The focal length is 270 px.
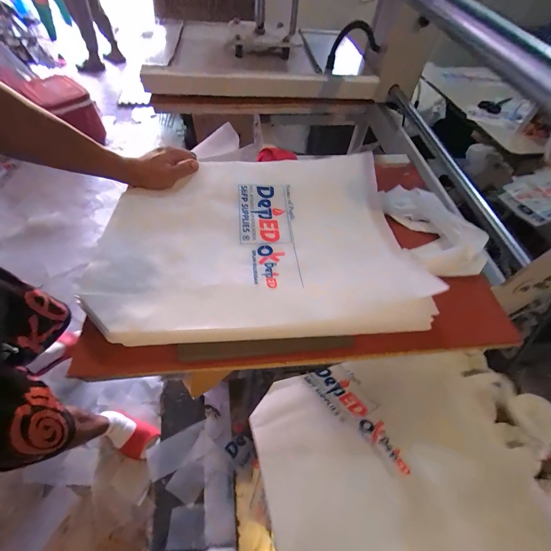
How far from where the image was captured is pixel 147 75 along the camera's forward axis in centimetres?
64.4

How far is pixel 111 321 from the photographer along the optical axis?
32.4 cm

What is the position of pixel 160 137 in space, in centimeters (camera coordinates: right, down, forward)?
(-94.0, -112.7, 218.8)

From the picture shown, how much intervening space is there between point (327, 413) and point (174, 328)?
0.314 meters

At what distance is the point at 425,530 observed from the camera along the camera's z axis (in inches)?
15.53

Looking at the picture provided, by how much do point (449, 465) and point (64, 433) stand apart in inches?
32.91

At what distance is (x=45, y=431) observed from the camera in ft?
1.926

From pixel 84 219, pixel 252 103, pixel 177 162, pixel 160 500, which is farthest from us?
pixel 84 219

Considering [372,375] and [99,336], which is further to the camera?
[372,375]

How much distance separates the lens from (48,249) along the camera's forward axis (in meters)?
1.489

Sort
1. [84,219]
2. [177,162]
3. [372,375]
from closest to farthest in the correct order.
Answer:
1. [177,162]
2. [372,375]
3. [84,219]

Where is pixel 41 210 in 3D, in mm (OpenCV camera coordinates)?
(-1407, -394, 1615)

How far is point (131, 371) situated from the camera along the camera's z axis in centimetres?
33.5

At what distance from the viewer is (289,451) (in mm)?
408

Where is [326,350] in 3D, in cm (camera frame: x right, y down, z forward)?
(6.7, 9.9, 35.6)

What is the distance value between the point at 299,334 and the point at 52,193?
2071 millimetres

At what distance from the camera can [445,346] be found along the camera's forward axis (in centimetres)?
37.5

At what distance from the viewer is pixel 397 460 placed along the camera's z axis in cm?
40.7

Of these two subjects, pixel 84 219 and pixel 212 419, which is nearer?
pixel 212 419

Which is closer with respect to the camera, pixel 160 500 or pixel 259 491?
pixel 259 491

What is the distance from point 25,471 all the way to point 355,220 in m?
1.450

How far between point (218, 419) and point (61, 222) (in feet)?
4.831

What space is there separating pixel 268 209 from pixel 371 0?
87.3cm
